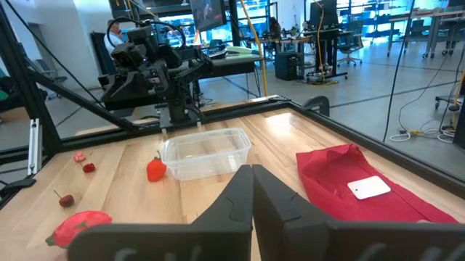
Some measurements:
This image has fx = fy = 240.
Estimate how much forward motion is left before the fingertips draw level with the cloth at pixel column 335, row 166.
=> It's 25.0cm.
For the cloth at pixel column 335, row 166, what's the left/right correction for the gripper?
=> I'd say 16.4cm to the right.
